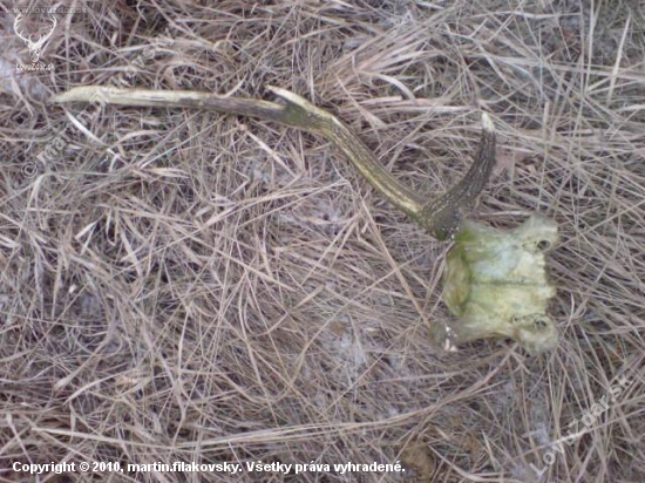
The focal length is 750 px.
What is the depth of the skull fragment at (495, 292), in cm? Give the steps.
Edge pixels: (533, 215), (533, 352)
Actual size ≈ 12.1 cm
Apparent size = 352 - 215 = 137 px
Depth = focal length * actual size / apparent size = 750 * 12.1 / 137 = 66.2 cm
